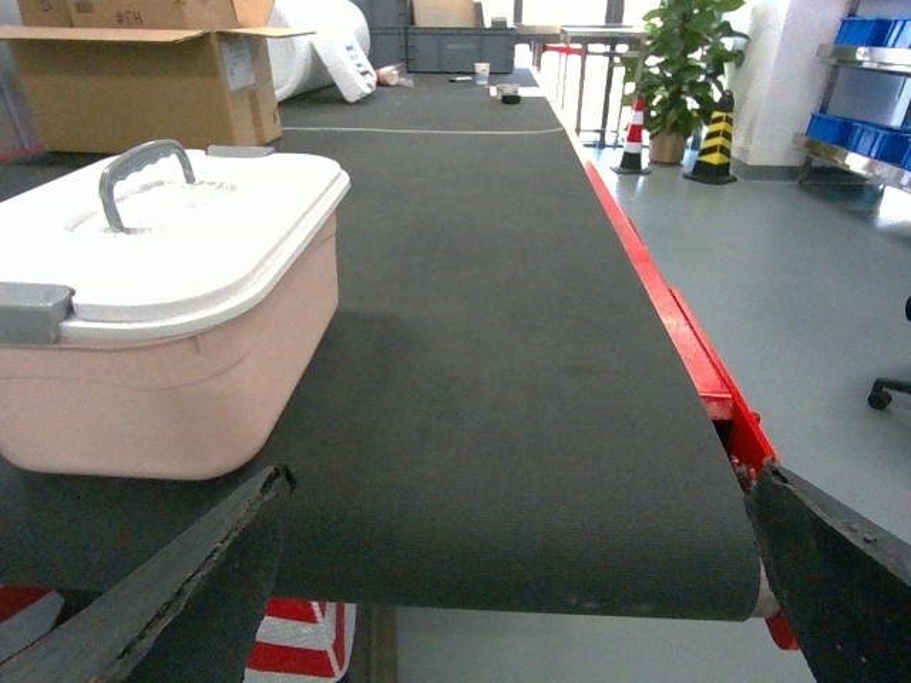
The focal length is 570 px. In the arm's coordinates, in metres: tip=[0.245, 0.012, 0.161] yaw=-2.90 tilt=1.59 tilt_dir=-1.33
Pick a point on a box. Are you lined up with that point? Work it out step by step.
Box: at (158, 370)
Where the gripper would land if lowered vertically: below the picture
Error right in the picture ≈ -0.189 m
Error up in the picture ≈ 0.201 m
Picture right, in the arm's axes = (cos(yaw), sin(yaw)) = (cos(-2.90), sin(-2.90)) = (-0.971, -0.239)
Picture up, in the arm's axes = (-sin(yaw), cos(yaw)) = (0.239, -0.971)
Move = error right × picture right + error up × picture up = -0.189 × (-0.971, -0.239) + 0.201 × (0.239, -0.971) = (0.232, -0.150) m
New position = tip + move = (0.245, 0.012) + (0.232, -0.150) = (0.477, -0.138) m
Length of the move = √(0.232² + (-0.150)²) = 0.276 m
Lined up (within 0.02 m)? 0.276 ≥ 0.02, so no
